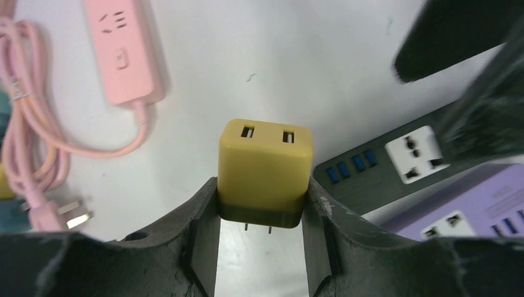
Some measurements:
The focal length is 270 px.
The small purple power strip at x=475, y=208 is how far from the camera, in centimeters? Approximately 19.6cm.
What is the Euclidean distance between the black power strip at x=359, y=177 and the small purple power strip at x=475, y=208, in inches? Roughly 3.5in.
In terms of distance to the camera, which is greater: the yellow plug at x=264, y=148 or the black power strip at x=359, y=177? The black power strip is further away.
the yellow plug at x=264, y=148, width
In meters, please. Close to 0.038m.
